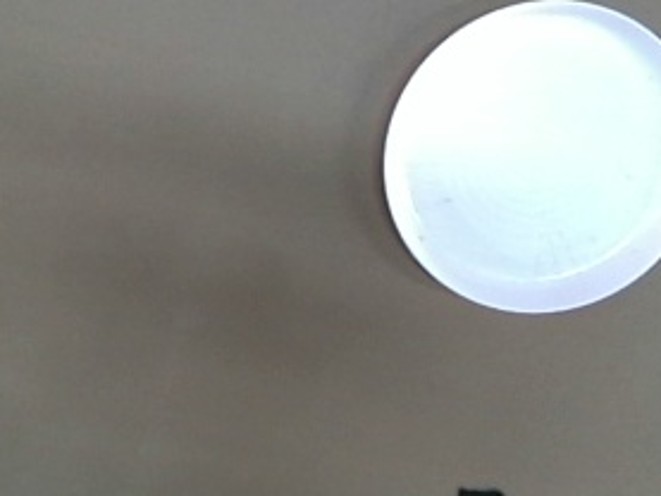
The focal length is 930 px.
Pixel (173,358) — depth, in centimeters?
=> 58.6 cm
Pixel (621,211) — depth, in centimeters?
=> 57.0 cm
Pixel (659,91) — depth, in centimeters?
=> 54.3 cm
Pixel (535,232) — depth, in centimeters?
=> 57.2 cm
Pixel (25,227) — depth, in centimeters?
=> 55.3 cm
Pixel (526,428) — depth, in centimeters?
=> 61.5 cm
